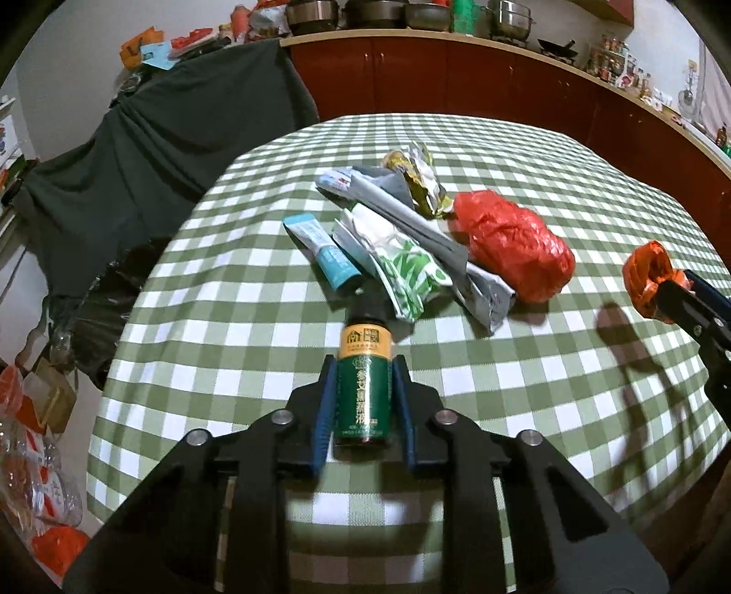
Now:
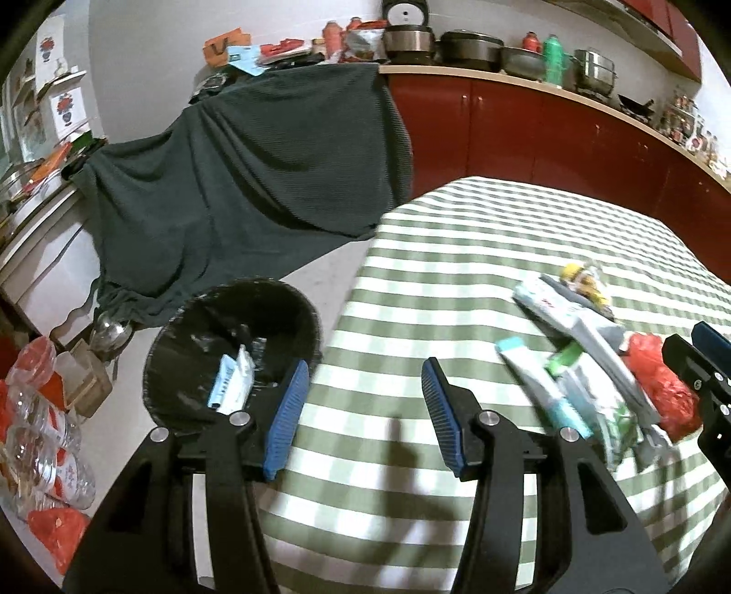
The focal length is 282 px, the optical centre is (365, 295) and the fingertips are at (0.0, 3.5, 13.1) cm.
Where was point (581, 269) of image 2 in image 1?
[396, 151]
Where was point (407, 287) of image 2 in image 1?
[230, 200]
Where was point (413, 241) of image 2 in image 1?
[250, 169]
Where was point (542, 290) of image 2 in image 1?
[342, 173]
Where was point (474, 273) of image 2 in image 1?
[287, 178]
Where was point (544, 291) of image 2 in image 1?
[345, 174]
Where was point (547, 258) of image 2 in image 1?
[374, 155]
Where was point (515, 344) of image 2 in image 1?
[305, 218]
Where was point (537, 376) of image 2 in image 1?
[308, 234]
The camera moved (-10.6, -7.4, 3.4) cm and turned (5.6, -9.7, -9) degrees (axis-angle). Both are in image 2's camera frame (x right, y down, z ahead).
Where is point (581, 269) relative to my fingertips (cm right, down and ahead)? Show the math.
Match in image 1: (396, 151)
Lens distortion: too large to triangulate
Depth ≈ 19.5 cm
Right of the camera ≈ 19.0 cm
Down from the camera ≈ -2.3 cm
Offset = (right, down, depth) - fingertips = (19.0, -2.3, 19.5) - (0.0, 3.5, 13.1) = (19.0, -5.8, 6.4) cm
Would the fingertips close on that exact spot? no
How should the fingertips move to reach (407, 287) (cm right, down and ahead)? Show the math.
Match in image 1: (230, 200)
Lens distortion: too large to triangulate
Depth ≈ 22.3 cm
Right of the camera = (x - centre x) · depth / focal length = (407 - 365) · 22.3 / 282 = 3.3 cm
Down from the camera = (y - centre y) · depth / focal length = (287 - 295) · 22.3 / 282 = -0.6 cm
Offset = (right, down, depth) - fingertips = (3.3, -0.6, 22.3) - (0.0, 3.5, 13.1) = (3.3, -4.1, 9.2) cm
Would the fingertips close on that exact spot? no
